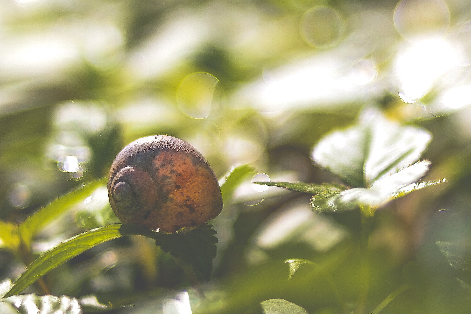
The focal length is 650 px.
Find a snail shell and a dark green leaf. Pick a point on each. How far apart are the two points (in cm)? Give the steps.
Snail shell: at (162, 184), depth ≈ 16.0 cm
Dark green leaf: at (71, 253), depth ≈ 15.7 cm
Offset in the image plane ≈ 2.7 cm
Depth offset = 16.0 − 15.7 = 0.3 cm
Total distance = √(offset in the image plane² + depth offset²) = √(2.7² + 0.3²) = 2.7 cm
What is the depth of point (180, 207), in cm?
16.2
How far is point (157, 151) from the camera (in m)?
0.164
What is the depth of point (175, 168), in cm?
16.3
